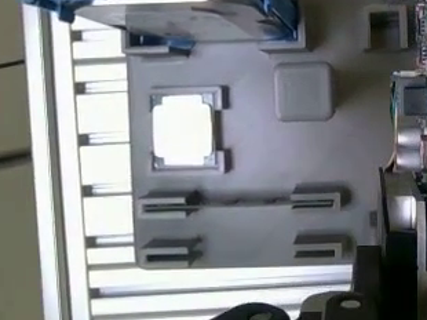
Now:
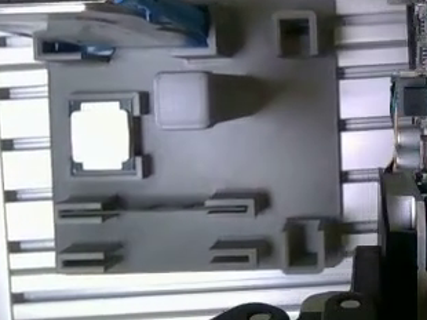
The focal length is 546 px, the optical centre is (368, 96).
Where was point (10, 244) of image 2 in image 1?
[87, 239]
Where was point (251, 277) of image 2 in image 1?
[333, 272]
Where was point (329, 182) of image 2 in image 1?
hidden
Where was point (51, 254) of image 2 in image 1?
[129, 249]
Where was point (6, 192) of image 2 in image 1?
[83, 187]
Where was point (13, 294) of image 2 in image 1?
[90, 289]
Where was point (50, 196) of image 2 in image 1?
[128, 191]
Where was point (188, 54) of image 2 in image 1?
[275, 48]
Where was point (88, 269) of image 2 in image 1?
[172, 264]
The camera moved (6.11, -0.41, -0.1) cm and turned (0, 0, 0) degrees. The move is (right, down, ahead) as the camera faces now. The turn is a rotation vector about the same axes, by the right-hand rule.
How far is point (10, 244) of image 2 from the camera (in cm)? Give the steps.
Match in image 1: (87, 239)
Lens distortion: too large to triangulate
Estimated depth: about 41.7 cm
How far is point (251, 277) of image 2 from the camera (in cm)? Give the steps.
Match in image 1: (333, 272)
Lens distortion: small
With the camera's turn undone = (333, 272) rotated by (0, 0, 0) degrees = (333, 272)
Shift in x = 333 - 251 = 82 px
Pixels from centre = 333 - 368 = -35 px
Depth = (focal length * move right - pixels from centre * move ahead) / shift = (546 * 6.11 - (-35) * (-0.1)) / 82 = (3336.06 - 3.5) / 82 = 3332.56 / 82 = 40.6 cm
